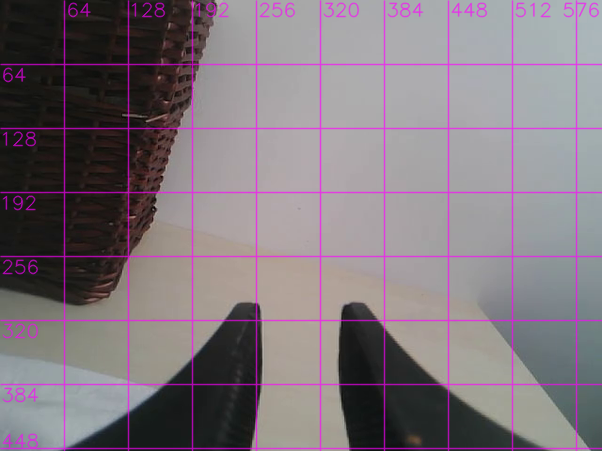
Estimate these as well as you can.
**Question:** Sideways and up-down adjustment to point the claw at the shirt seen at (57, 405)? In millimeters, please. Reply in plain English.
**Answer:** Shift it 173 millimeters to the left and 181 millimeters down.

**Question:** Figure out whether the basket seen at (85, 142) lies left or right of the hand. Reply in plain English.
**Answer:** I'd say left.

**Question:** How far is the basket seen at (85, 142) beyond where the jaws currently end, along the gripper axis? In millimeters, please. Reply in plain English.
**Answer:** Looks like 304 millimeters.

